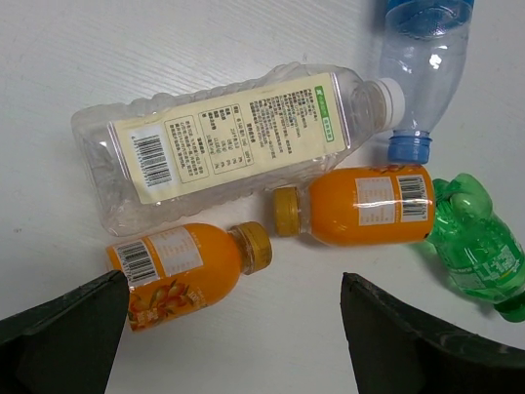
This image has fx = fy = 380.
Would shifting the gripper to the left, as the camera sees it, shrink its sideways misalignment with the blue-capped bottle at 424,54?
Answer:
No
If I drag the blue-capped bottle at 424,54 straight away from the orange-filled bottle at 181,270, which way does it move in the image, left or right?
Answer:
Right
Want the orange-filled bottle at 181,270 closer to the image centre? Push it from which side, left or right?
Answer:
Left
Does dragging the blue cap at 406,150 rightward take it away from the middle of the image?
Answer:
Yes
To extend this photo's scene beyond the blue cap at 406,150, continuing away from the gripper, should I add canvas on the left or right edge?
Answer:
Right
